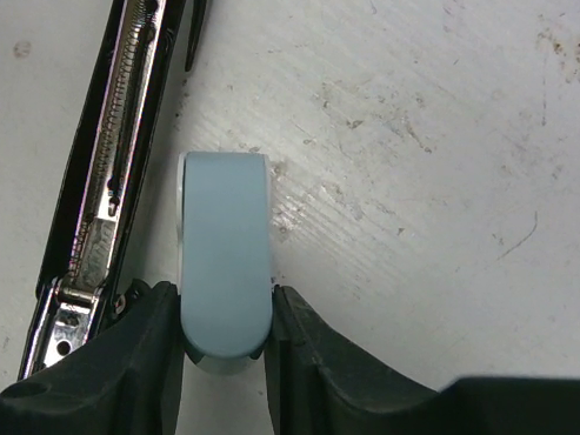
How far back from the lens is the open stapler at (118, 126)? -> About 15 centimeters
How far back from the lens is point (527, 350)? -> About 17 centimeters
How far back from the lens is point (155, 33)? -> About 15 centimeters
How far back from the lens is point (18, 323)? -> About 17 centimeters
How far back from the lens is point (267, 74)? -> About 18 centimeters
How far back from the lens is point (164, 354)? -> About 11 centimeters
